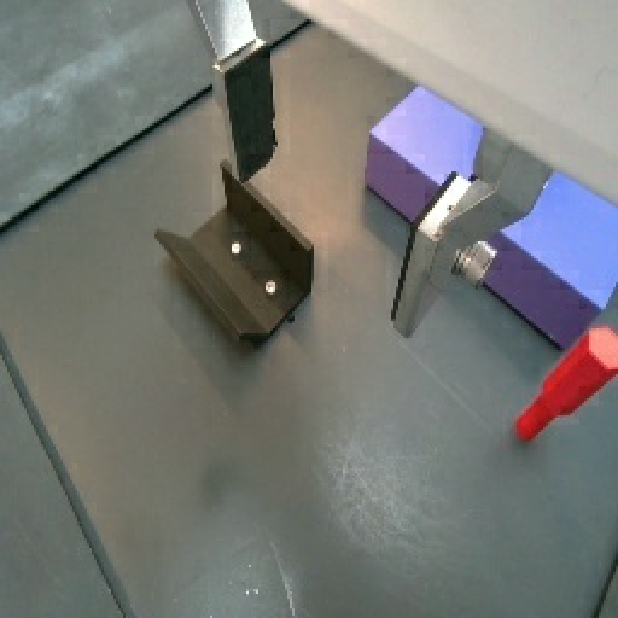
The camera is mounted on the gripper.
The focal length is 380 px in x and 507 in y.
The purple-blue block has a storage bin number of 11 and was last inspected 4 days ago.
Prompt: Point (150, 452) or the point at (242, 271): which one is farther away from the camera?
Response: the point at (242, 271)

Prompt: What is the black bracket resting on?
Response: It is resting on the dark grey surface.

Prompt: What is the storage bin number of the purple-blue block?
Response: The purple-blue block's storage bin number is 11.

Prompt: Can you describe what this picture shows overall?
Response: A gripper's two metal fingers with dark pads reach over a scuffed dark grey surface. Below and around them are a black angled bracket, a purple-blue block and a red peg-like piece. Part of a pale grey surface covers the upper right corner.

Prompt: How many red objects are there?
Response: Just one.

